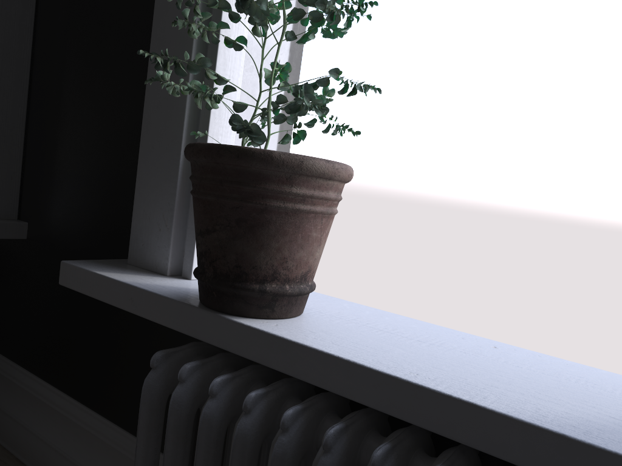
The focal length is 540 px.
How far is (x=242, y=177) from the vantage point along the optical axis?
1041mm

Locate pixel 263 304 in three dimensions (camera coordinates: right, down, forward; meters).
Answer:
(-0.10, 0.13, 1.11)

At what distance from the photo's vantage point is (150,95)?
4.87ft

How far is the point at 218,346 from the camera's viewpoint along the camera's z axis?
3.63ft

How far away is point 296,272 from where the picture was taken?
3.68 ft

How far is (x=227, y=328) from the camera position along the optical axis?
109 centimetres

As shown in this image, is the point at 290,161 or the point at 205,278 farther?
the point at 205,278

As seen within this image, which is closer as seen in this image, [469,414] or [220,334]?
[469,414]

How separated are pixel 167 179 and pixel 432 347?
818mm

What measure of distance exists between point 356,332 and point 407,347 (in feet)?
0.37

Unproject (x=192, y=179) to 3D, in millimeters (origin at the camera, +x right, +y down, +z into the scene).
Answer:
(-246, -135, 1123)

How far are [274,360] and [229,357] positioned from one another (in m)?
0.17

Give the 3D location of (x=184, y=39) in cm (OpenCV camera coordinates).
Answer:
(-33, -53, 140)

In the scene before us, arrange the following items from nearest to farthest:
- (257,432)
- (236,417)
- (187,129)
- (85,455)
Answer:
(257,432) → (236,417) → (187,129) → (85,455)

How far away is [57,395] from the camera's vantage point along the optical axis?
201 cm

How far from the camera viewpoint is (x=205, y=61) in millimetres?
1083

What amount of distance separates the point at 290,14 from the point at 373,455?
0.85 m

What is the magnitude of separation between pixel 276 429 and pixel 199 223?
442 mm

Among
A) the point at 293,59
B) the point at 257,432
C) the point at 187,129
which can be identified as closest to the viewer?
the point at 257,432

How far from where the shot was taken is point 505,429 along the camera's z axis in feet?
2.52

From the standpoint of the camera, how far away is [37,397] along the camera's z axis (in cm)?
206

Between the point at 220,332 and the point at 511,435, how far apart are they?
0.59 m

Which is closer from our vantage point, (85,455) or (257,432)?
(257,432)
